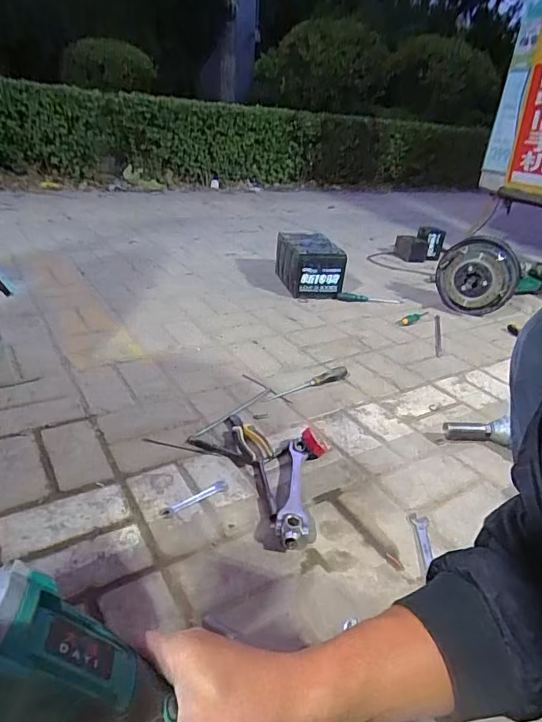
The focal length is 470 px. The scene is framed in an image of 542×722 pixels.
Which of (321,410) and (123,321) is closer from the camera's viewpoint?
(321,410)

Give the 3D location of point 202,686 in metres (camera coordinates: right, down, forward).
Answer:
(-0.039, 0.187, 0.268)

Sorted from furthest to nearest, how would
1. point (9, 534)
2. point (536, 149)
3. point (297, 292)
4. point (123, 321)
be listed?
1. point (536, 149)
2. point (297, 292)
3. point (123, 321)
4. point (9, 534)

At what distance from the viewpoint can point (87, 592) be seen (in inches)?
23.24

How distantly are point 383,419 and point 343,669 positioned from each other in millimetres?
742

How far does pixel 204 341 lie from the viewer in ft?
4.092

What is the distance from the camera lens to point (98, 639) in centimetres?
25.4

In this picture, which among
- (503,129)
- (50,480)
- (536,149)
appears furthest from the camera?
(503,129)

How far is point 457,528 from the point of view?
735 millimetres

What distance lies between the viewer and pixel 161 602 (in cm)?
58.5

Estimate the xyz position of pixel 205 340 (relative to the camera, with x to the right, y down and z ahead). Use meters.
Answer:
(-0.177, -0.054, 1.252)

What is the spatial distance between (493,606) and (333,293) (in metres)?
1.366

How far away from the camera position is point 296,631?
57.0cm

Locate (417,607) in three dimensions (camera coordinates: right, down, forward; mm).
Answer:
(106, 177, 337)

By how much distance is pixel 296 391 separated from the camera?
1067mm

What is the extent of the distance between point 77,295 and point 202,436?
2.545 feet

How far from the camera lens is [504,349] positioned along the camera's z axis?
132.4 centimetres

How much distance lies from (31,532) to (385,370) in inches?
33.73

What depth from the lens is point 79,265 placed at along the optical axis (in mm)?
1684

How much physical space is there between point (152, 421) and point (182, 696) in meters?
0.679

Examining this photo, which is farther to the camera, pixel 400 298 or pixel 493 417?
pixel 400 298

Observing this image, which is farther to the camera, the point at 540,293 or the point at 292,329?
the point at 540,293

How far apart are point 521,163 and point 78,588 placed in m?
2.290
